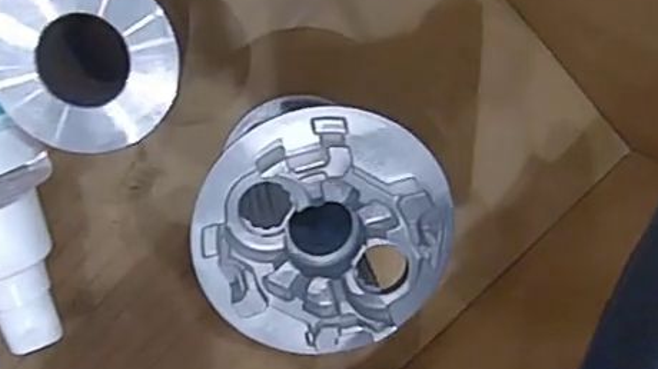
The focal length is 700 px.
the round metal hub located at (315, 229) grasp width: 58 mm.
the round metal hub located at (315, 229) observed depth: 158 mm.
